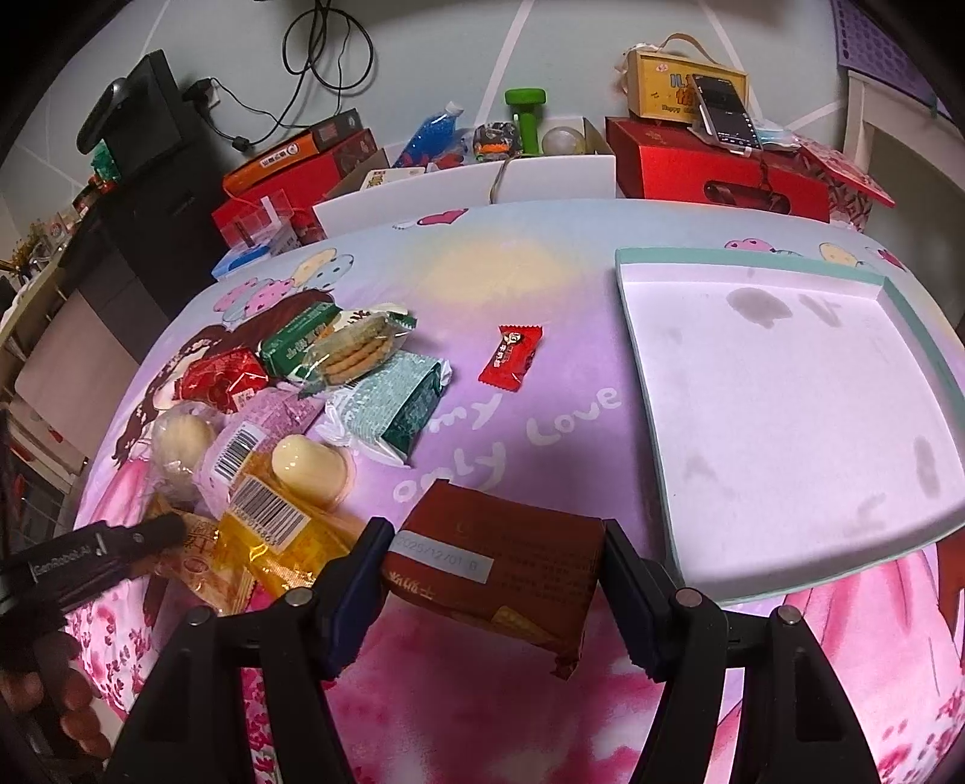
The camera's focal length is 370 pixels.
Which is nearer to bumping into the top border of the picture: the small red candy located at [511, 356] or the green dumbbell?
=> The green dumbbell
If a depth map placed the green dumbbell at the distance where the small red candy located at [511, 356] really is, would the mapped distance for the green dumbbell be too low or too high?
=> Too low
If an editor dragged the two together until they overlapped, respecting occlusion by depth, which of the green dumbbell or the small red candy located at [511, 356] would stay fully visible?
=> The small red candy
